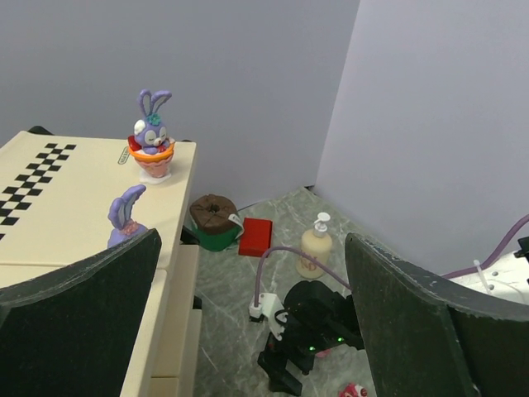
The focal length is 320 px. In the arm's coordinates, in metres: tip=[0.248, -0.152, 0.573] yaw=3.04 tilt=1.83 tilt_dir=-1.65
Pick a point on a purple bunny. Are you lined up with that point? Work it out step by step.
Purple bunny: at (150, 128)
Where the gripper would land if it went straight down: (237, 372)
Gap right in the image ≈ -0.112 m
Gap up in the image ≈ 0.211 m
Image right, in the arm's axes = (cos(yaw), sin(yaw)) = (cos(3.04), sin(3.04)) = (-0.995, 0.101)
Image up, in the arm's axes = (-sin(yaw), cos(yaw)) = (-0.101, -0.995)
Move = gap right × image right + gap up × image up = -0.112 × (-0.995, 0.101) + 0.211 × (-0.101, -0.995) = (0.090, -0.221) m
Goal = tip + move = (0.248, -0.152) + (0.090, -0.221) = (0.338, -0.373) m
Length of the move = √(0.090² + (-0.221)²) = 0.239 m
Lined up (within 0.02 m)? 0.239 ≥ 0.02, so no
